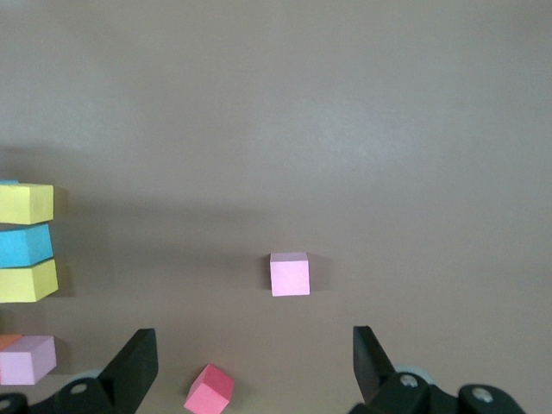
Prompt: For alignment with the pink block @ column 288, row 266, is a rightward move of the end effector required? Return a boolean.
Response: True

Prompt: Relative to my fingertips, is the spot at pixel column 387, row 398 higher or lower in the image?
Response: Lower.

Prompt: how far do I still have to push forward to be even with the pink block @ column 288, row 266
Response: Roughly 0.380 m.

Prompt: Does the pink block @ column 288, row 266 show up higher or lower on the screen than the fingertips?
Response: Higher.

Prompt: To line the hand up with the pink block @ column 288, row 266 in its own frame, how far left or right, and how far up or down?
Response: Right: 0.032 m / down: 0.081 m.

